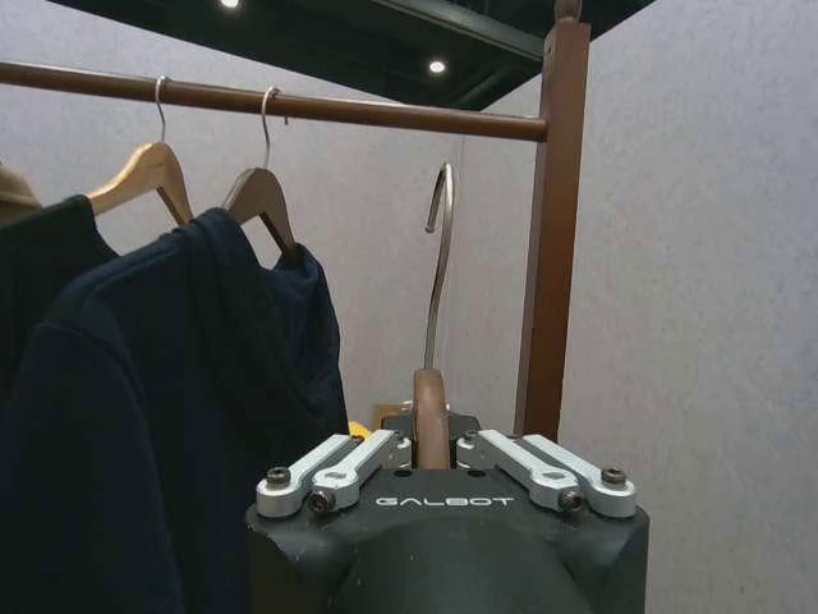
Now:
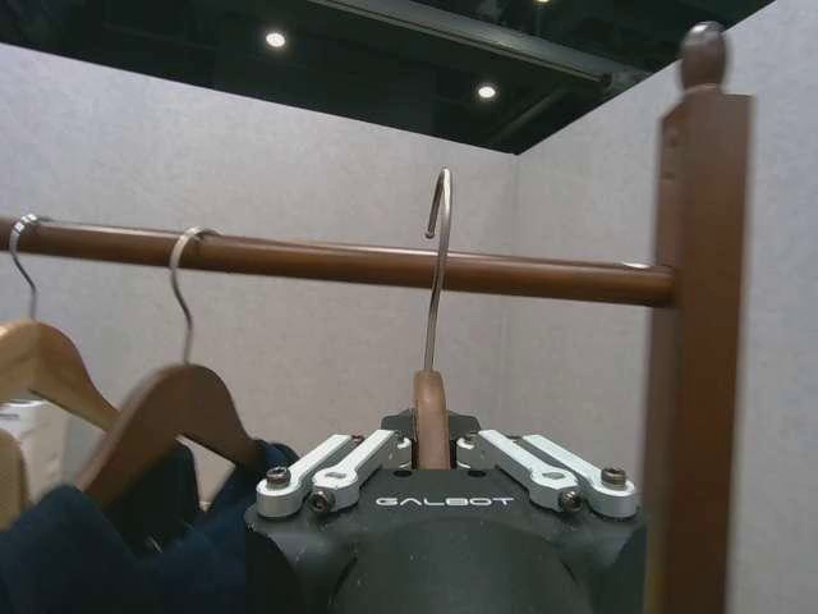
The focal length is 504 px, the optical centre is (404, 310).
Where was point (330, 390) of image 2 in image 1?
hidden
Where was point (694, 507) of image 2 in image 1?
[553, 241]
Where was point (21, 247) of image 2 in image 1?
[159, 98]
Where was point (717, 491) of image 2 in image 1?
[565, 233]
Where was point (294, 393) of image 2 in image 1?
hidden
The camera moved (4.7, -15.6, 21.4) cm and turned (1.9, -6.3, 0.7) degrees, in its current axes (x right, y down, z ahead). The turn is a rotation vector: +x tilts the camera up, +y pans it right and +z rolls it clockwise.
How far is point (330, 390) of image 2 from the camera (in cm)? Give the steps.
In image 1: hidden, so can't triangulate
Estimated depth: about 125.9 cm
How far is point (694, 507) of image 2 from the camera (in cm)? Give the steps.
In image 1: (553, 241)
Lens distortion: small
With the camera's turn undone = (553, 241) rotated by (-1.9, 6.3, -0.7) degrees = (614, 253)
Disparity in y = 253 - 507 = -254 px
Pixels from centre = 253 - 310 = -57 px
Depth = (focal length * move down - pixels from centre * move ahead) / disparity = (504 * (-15.6) - (-57) * 21.4) / (-254) = (-7862.4 - (-1219.8)) / (-254) = -6642.6 / (-254) = 26.2 cm
